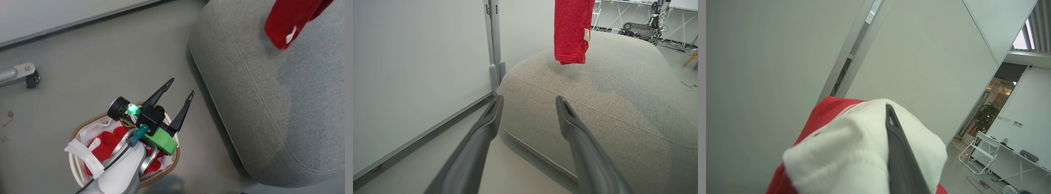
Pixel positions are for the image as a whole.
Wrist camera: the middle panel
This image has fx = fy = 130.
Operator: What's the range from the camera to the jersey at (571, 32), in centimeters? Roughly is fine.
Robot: 30 centimeters
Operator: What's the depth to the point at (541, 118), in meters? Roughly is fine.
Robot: 0.35 meters
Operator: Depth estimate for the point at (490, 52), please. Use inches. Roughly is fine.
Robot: 26 inches
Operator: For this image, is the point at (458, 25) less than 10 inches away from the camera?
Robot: nope
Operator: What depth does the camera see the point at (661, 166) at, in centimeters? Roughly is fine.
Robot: 23 centimeters
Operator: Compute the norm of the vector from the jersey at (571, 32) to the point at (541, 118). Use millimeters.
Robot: 220 millimeters
